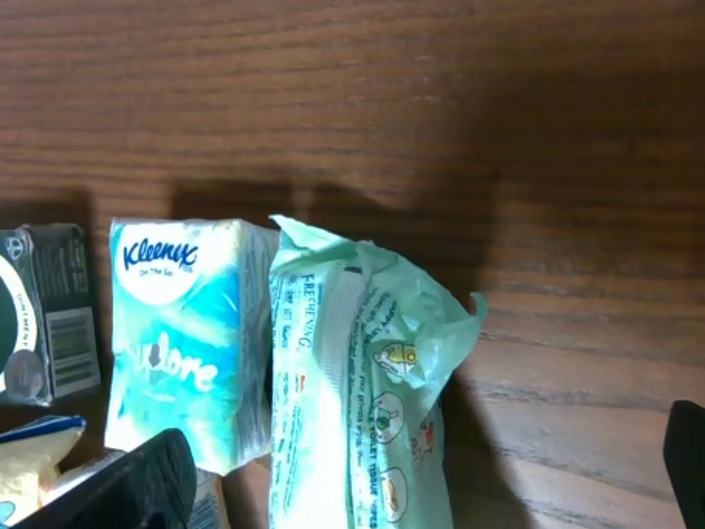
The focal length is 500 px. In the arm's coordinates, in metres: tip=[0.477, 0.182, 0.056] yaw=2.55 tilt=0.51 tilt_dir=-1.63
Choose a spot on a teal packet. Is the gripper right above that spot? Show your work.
Teal packet: pixel (375, 331)
Spot straight below the gripper: (470, 390)
Offset right in the image ≈ -0.016 m
Offset up in the image ≈ 0.022 m
Image right, in the arm's axes = (cos(yaw), sin(yaw)) = (cos(2.55), sin(2.55)) = (-0.830, 0.558)
Image up, in the arm's axes = (-sin(yaw), cos(yaw)) = (-0.558, -0.830)
Move = offset right · image right + offset up · image up = -0.016 · (-0.830, 0.558) + 0.022 · (-0.558, -0.830) = (0.001, -0.027) m
New position = tip + move = (0.477, 0.182) + (0.001, -0.027) = (0.478, 0.155) m
Length of the move = √(0.001² + (-0.027)²) = 0.027 m
Lined up (within 0.02 m)? 0.027 ≥ 0.02, so no
